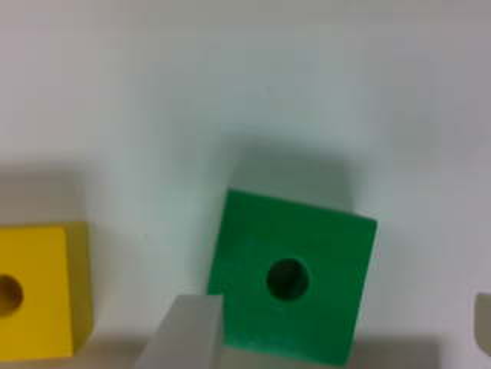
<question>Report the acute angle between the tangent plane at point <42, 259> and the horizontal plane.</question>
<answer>1°</answer>
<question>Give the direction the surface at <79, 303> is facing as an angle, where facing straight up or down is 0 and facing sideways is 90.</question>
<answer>88°</answer>
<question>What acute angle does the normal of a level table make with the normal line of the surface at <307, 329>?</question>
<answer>0°</answer>
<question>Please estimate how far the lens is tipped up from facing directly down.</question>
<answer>4°</answer>
